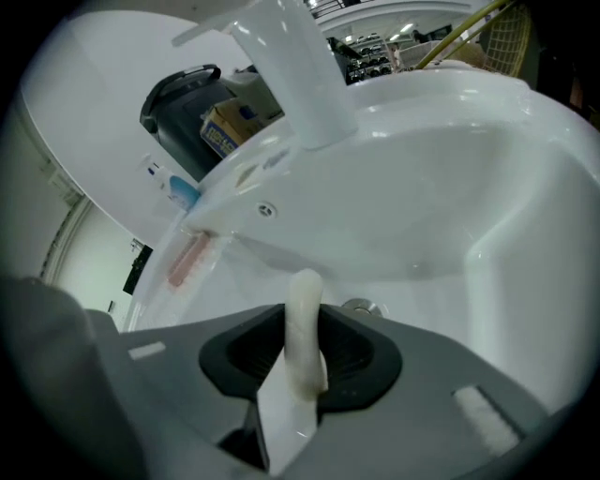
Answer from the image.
Compute the norm of the vector from the drain seen at column 358, row 307 to the soap seen at column 302, row 305. No need to be exact. Answer: 5 inches
what depth is the spot at pixel column 333, row 255 at
No need to be exact. Answer: 7 inches
Who is nearer to the camera, the drain seen at column 358, row 307 or the soap seen at column 302, row 305? Answer: The soap
Do you think the spot at pixel column 292, row 253 or the spot at pixel column 172, row 209 is closer to the camera? Answer: The spot at pixel column 292, row 253
Find the real distance, not the image one, between the spot at pixel column 265, row 206 and the spot at pixel column 320, row 127. No need to be exact. Answer: 4 inches
Checking: how far is the spot at pixel column 333, row 255 from the spot at pixel column 172, row 209? No need to be exact. Answer: 17 inches
Quick check: how far is the spot at pixel column 208, row 265 from the spot at pixel column 355, row 240? No need to be exact. Answer: 9 inches
How far off is the spot at pixel column 355, row 240 from whoever took this picture? No need to be exact. Answer: 6 inches
